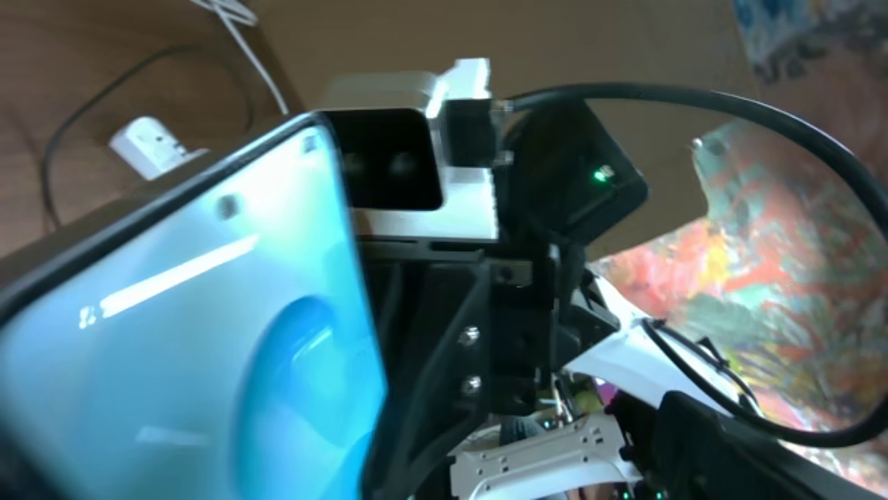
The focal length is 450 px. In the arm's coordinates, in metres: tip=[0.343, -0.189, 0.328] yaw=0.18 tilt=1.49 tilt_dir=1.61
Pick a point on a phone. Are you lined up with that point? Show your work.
Phone: at (192, 375)
Where the gripper would land if lowered vertically: (356, 438)
Offset right in the picture ≈ -0.048 m
Offset up in the picture ≈ -0.023 m (measured parallel to the ground, though from here the point appears above the landing spot)
Picture right, in the arm's axes = (cos(yaw), sin(yaw)) = (cos(0.18), sin(0.18)) = (0.984, 0.179)
Picture up, in the arm's axes = (-sin(yaw), cos(yaw)) = (-0.179, 0.984)
Move = offset right * picture right + offset up * picture up = -0.048 * (0.984, 0.179) + (-0.023) * (-0.179, 0.984) = (-0.043, -0.031) m
Target = tip + move = (0.343, -0.189) + (-0.043, -0.031) = (0.300, -0.220) m
Distance to move = sqrt((-0.043)^2 + (-0.031)^2) = 0.053 m
Lined up (within 0.02 m)? 0.053 >= 0.02, so no
